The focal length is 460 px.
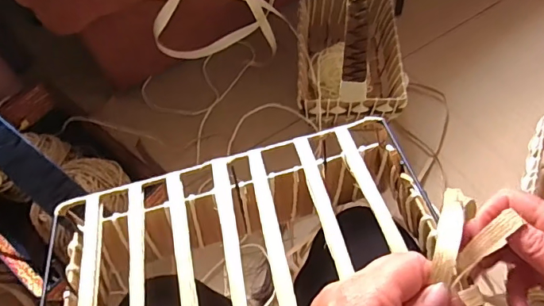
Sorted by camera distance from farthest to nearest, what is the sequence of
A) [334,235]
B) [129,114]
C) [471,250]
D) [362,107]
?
[129,114], [362,107], [334,235], [471,250]

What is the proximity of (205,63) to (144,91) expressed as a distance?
171 millimetres

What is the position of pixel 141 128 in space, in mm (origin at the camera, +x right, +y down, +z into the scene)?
(-310, -60, 1128)

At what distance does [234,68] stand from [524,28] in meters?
0.846

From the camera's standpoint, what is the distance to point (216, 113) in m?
1.114

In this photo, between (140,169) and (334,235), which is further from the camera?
(140,169)

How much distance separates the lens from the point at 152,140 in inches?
43.24

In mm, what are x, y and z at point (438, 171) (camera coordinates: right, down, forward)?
(379, 42, 1010)

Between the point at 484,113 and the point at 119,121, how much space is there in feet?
2.977

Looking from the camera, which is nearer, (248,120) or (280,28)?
(248,120)

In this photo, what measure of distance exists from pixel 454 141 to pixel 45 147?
35.55 inches

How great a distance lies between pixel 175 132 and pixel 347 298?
0.915m

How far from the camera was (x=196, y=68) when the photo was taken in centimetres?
121.0

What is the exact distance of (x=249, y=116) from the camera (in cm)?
105.2

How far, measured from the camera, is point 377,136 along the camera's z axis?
3.517ft

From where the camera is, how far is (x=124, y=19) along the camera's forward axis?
96.9cm

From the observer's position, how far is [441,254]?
0.262m

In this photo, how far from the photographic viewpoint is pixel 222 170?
0.397m

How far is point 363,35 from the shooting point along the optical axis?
770 millimetres

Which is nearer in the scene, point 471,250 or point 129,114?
point 471,250

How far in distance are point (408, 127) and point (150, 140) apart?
617 millimetres

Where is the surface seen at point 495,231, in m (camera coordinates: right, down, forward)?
(0.147, 0.052, 0.293)

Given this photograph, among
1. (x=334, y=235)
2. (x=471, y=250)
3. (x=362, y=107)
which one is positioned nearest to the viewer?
(x=471, y=250)
